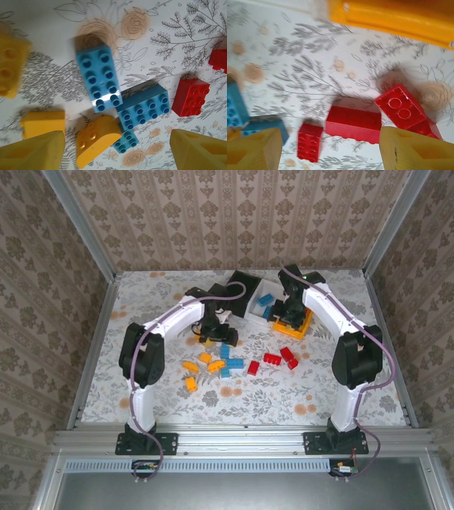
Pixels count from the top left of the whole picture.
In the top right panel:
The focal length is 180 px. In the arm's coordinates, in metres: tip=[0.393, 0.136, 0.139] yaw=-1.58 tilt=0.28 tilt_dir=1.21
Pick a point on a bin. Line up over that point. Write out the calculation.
Bin: at (397, 19)
Where the gripper would land: (357, 61)
Offset right in the picture ≈ 0.034 m
Offset up in the picture ≈ 0.051 m
Picture right, in the arm's axes = (cos(yaw), sin(yaw)) = (cos(-1.58), sin(-1.58)) = (-0.009, -1.000)
Picture up, in the arm's axes = (-sin(yaw), cos(yaw)) = (1.000, -0.009)
Move = offset right × picture right + offset up × picture up = 0.034 × (-0.009, -1.000) + 0.051 × (1.000, -0.009) = (0.051, -0.034) m
Target = tip + move = (0.393, 0.136) + (0.051, -0.034) = (0.444, 0.102) m
Distance to move = √(0.051² + (-0.034)²) = 0.061 m
Lined up already (within 0.02 m)? 0.061 ≥ 0.02, so no
